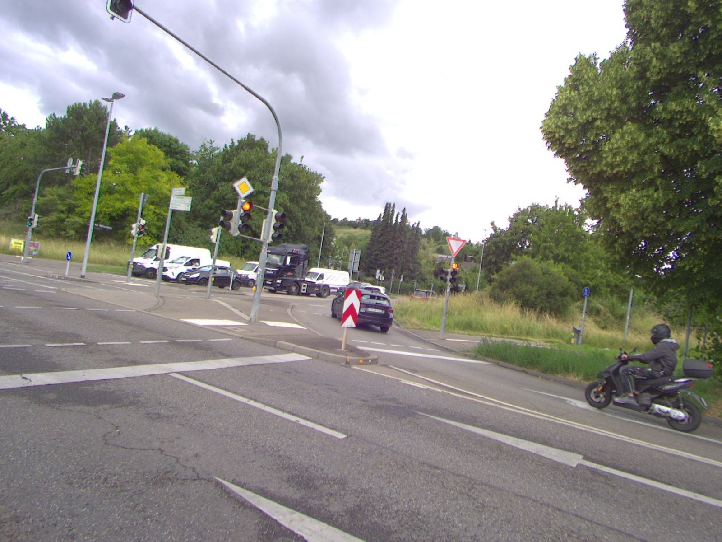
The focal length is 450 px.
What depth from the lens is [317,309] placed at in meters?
22.7

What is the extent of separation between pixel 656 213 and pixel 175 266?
28.2m

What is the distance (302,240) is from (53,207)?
96.0 feet

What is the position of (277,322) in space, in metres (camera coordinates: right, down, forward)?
(-2.52, 1.50, 13.58)

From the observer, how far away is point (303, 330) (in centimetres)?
1259

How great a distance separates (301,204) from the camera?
62323 millimetres

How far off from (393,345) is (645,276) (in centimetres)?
731

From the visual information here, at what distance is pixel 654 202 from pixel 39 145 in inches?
2358

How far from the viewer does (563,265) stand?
31925mm

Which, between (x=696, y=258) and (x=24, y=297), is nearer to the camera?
(x=696, y=258)

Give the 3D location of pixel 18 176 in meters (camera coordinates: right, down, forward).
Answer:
(-39.31, -10.39, 53.16)

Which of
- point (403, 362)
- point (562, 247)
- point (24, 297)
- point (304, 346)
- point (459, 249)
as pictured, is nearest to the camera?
point (304, 346)

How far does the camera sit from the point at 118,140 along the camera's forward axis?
168 ft

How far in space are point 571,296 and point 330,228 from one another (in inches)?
1956

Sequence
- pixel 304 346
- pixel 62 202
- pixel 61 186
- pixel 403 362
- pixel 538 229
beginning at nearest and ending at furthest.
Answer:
pixel 304 346 → pixel 403 362 → pixel 538 229 → pixel 62 202 → pixel 61 186

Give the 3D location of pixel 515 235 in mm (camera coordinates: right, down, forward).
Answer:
(15141, -3261, 42994)

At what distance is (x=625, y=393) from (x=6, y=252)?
3956 centimetres

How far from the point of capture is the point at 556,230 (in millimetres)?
34958

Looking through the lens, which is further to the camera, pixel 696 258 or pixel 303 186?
pixel 303 186

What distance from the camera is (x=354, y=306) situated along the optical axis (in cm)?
919

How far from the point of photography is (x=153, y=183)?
158 ft

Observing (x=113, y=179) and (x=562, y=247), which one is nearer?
(x=562, y=247)

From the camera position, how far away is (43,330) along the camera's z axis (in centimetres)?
774
